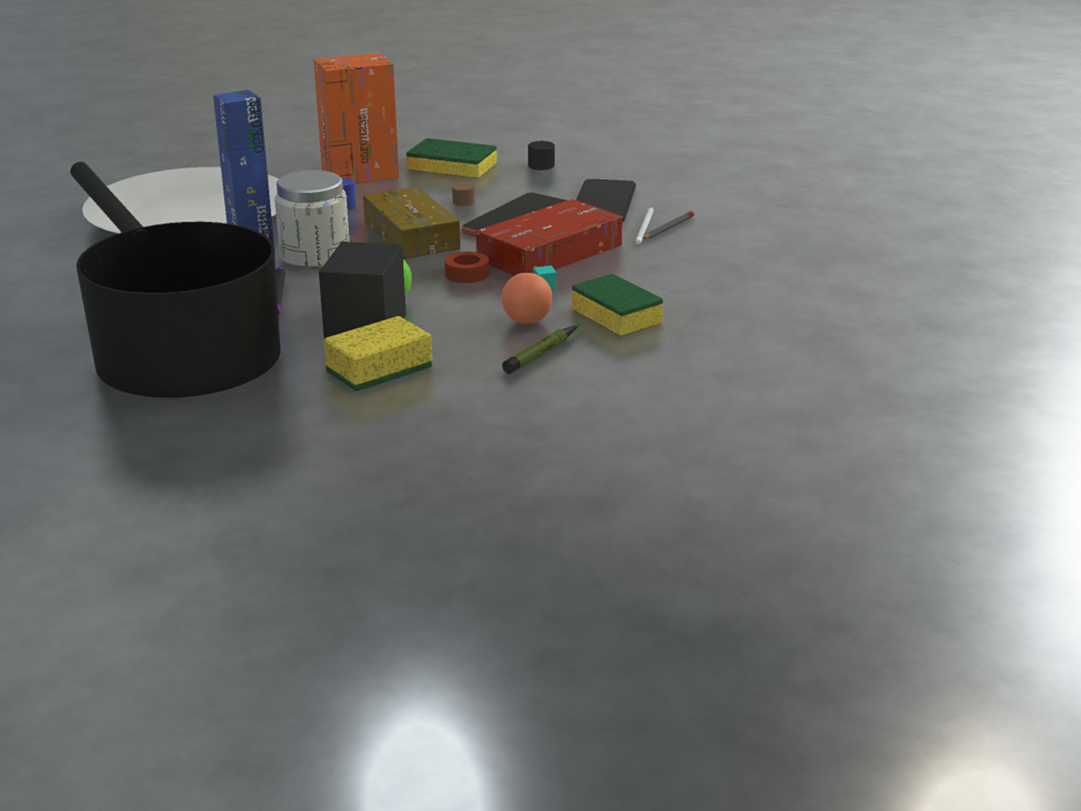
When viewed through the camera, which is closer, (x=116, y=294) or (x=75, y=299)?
(x=116, y=294)

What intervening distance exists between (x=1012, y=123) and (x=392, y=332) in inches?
47.97

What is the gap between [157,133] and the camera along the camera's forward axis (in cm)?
231.6

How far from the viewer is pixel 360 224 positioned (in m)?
1.966

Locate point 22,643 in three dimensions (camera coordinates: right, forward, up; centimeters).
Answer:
(-39.8, 116.8, -18.3)

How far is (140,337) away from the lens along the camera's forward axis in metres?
1.503

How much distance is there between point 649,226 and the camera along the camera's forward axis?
195.5 cm

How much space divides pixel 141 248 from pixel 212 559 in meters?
0.505

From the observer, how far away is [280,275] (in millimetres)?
1781

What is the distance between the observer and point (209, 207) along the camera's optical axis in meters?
2.014

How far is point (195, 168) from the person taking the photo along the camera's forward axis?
2.104 metres

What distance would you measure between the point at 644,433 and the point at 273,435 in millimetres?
357

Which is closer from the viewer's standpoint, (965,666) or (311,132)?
(965,666)

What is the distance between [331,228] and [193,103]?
770mm

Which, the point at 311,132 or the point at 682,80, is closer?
the point at 311,132

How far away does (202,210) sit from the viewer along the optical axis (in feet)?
6.579

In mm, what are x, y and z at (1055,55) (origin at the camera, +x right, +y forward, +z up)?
(914, 2696, 621)
